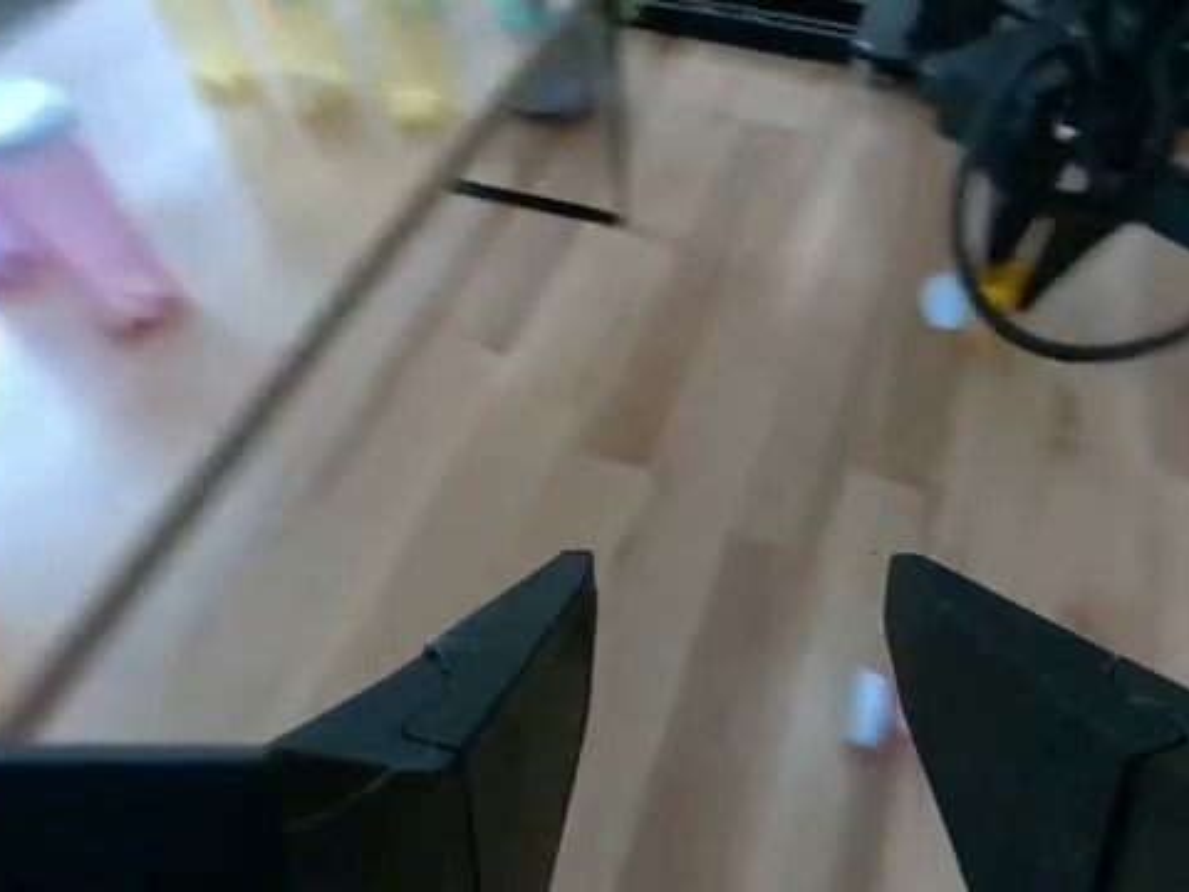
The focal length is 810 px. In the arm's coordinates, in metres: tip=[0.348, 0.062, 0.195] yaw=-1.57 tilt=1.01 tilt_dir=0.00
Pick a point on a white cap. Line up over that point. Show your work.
White cap: pixel (3, 120)
Spot straight below the gripper: (718, 879)
Error right in the picture ≈ -0.158 m
Error up in the picture ≈ 0.110 m
Picture right, in the arm's axes = (cos(yaw), sin(yaw)) = (cos(-1.57), sin(-1.57)) = (0.001, -1.000)
Picture up, in the arm's axes = (-sin(yaw), cos(yaw)) = (1.000, 0.001)
Move = error right · picture right + error up · picture up = -0.158 · (0.001, -1.000) + 0.110 · (1.000, 0.001) = (0.110, 0.158) m
New position = tip + move = (0.348, 0.062) + (0.110, 0.158) = (0.458, 0.220) m
Distance to move = √(0.110² + 0.158²) = 0.193 m
Lined up already (within 0.02 m)? 0.193 ≥ 0.02, so no
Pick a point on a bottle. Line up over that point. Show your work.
Bottle: pixel (417, 75)
Spot straight below the gripper: (718, 879)
Error right in the picture ≈ -0.101 m
Error up in the picture ≈ 0.212 m
Picture right, in the arm's axes = (cos(yaw), sin(yaw)) = (cos(-1.57), sin(-1.57)) = (0.001, -1.000)
Picture up, in the arm's axes = (-sin(yaw), cos(yaw)) = (1.000, 0.001)
Move = error right · picture right + error up · picture up = -0.101 · (0.001, -1.000) + 0.212 · (1.000, 0.001) = (0.212, 0.101) m
New position = tip + move = (0.348, 0.062) + (0.212, 0.101) = (0.560, 0.163) m
Distance to move = √(0.212² + 0.101²) = 0.235 m
Lined up already (within 0.02 m)? 0.235 ≥ 0.02, so no
